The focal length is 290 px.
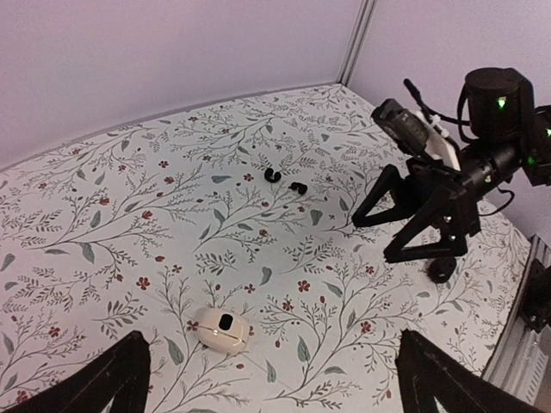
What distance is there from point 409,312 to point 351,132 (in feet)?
1.372

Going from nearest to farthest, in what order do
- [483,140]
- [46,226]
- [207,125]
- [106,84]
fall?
[483,140] → [46,226] → [106,84] → [207,125]

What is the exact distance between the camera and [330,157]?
555mm

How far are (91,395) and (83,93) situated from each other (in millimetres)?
537

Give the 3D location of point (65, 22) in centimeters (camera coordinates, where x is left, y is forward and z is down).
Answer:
(32.9, 32.5, -28.6)

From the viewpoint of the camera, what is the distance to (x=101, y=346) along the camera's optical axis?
0.839ft

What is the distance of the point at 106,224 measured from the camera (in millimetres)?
360

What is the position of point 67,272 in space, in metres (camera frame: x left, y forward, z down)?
(0.258, 0.300, 0.088)

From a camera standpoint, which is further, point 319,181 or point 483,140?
point 319,181

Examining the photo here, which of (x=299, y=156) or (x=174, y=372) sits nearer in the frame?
(x=174, y=372)

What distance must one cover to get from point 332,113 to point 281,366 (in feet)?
1.888

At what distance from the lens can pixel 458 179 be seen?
0.224 meters

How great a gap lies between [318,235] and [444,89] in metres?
0.555

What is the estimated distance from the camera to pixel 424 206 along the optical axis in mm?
225

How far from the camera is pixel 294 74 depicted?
736 millimetres

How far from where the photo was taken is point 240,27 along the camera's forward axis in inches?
21.41

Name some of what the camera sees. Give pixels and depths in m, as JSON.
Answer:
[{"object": "tiny earbuds", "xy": [273, 176], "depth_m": 0.476}, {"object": "table cover", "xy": [130, 216], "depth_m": 0.378}, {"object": "little white case", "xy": [222, 329], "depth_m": 0.280}]

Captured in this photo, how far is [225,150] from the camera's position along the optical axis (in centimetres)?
50.9
